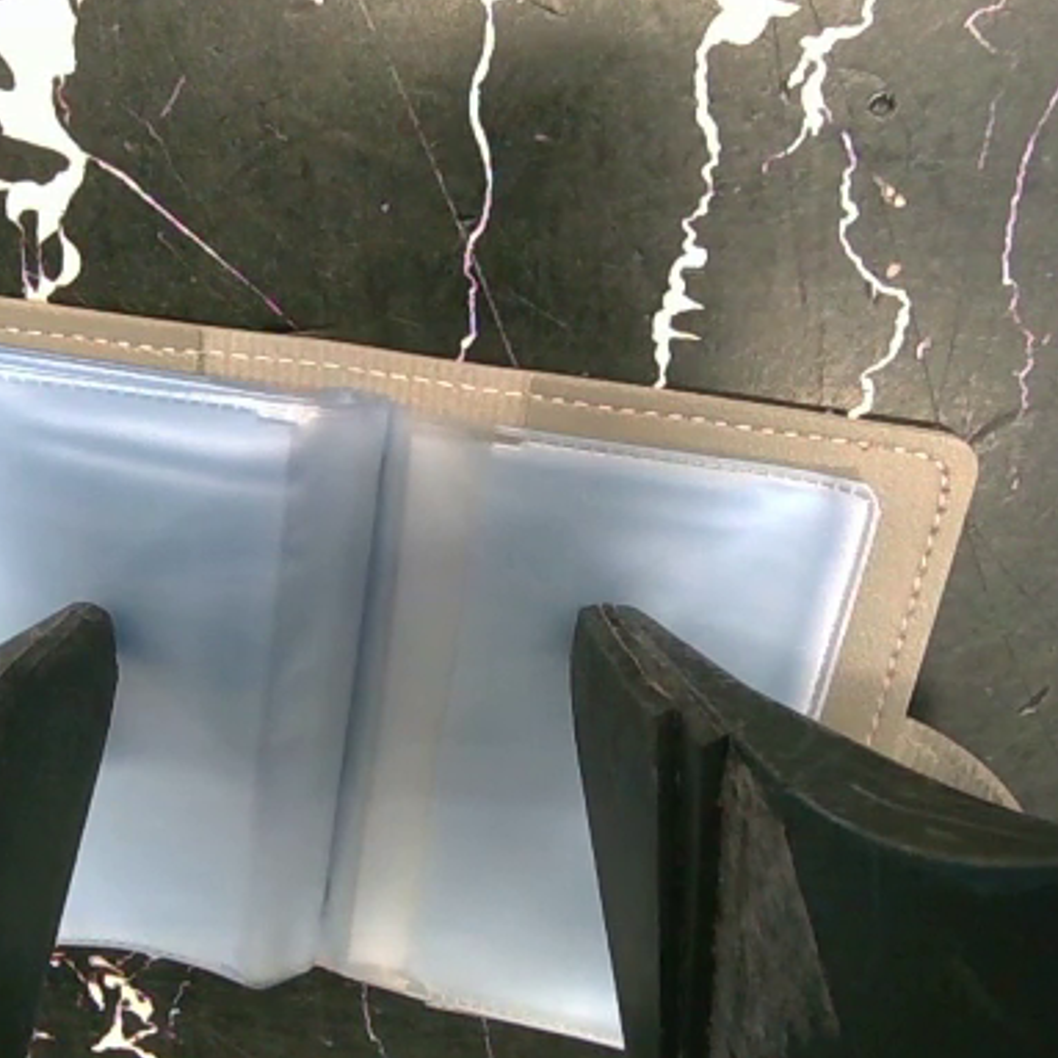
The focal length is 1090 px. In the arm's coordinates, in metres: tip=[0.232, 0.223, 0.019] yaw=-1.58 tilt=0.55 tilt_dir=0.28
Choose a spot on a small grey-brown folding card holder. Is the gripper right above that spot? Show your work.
Small grey-brown folding card holder: at (346, 545)
Where the gripper would land: (351, 598)
Error right in the image ≈ -0.001 m
Error up in the image ≈ 0.009 m
Image right, in the arm's axes = (cos(yaw), sin(yaw)) = (cos(-1.58), sin(-1.58)) = (-0.009, -1.000)
Image up, in the arm's axes = (-sin(yaw), cos(yaw)) = (1.000, -0.009)
Move = error right * image right + error up * image up = -0.001 * (-0.009, -1.000) + 0.009 * (1.000, -0.009) = (0.009, 0.001) m
Goal = tip + move = (0.232, 0.223) + (0.009, 0.001) = (0.241, 0.224) m
Distance to move = sqrt(0.009^2 + 0.001^2) = 0.009 m
Lined up (within 0.02 m)? 0.009 < 0.02, so yes
